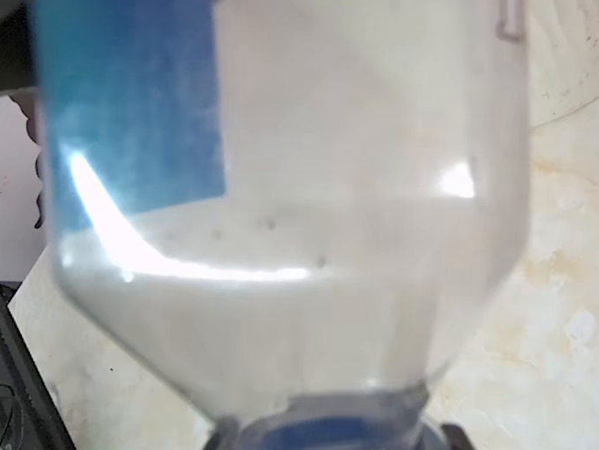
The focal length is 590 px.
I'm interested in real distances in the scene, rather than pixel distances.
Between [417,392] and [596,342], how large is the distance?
0.898 ft

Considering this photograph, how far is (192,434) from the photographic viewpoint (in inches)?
18.38

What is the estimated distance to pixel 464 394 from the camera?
0.352m

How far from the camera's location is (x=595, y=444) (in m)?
0.305

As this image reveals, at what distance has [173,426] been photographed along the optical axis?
480mm

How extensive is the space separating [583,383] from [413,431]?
0.902 ft

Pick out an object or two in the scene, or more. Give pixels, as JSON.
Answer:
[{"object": "clear bottle", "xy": [293, 132]}]

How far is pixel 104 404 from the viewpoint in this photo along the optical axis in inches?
21.17

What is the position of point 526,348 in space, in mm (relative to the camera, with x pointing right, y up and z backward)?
(129, -63, -339)

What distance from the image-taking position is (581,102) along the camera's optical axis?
0.350 meters

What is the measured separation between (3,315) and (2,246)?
0.087 meters

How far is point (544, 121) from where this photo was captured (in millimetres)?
364

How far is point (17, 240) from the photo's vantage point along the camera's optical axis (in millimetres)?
737

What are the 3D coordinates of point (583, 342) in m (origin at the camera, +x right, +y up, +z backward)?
(0.154, -0.057, -0.321)
